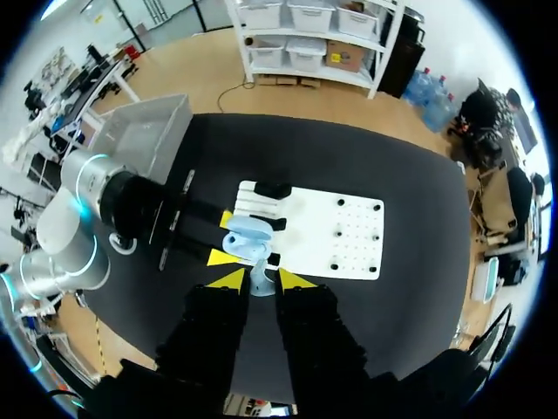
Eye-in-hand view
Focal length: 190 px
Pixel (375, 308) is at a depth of 10.8 in.
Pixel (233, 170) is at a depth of 15.0 in.
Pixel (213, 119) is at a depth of 16.9 in.
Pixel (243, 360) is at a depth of 10.6 in.
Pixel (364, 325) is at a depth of 10.5 in.
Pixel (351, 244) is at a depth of 12.2 in.
